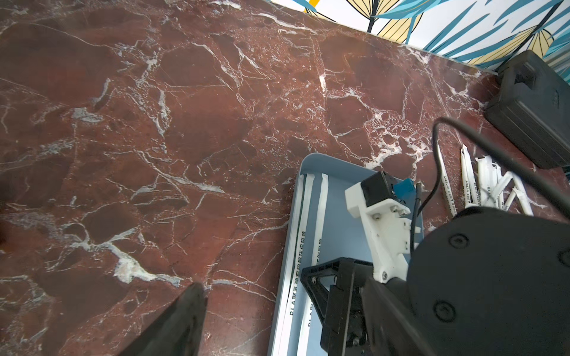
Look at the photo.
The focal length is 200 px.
| nearest to cam (the spot at pixel (336, 176)|the spot at pixel (500, 298)) | the spot at pixel (500, 298) |
| shallower of the spot at pixel (280, 260) and the grey-blue storage box at (336, 173) | the spot at pixel (280, 260) |
| the spot at pixel (285, 78) range from camera | 34.1 centimetres |
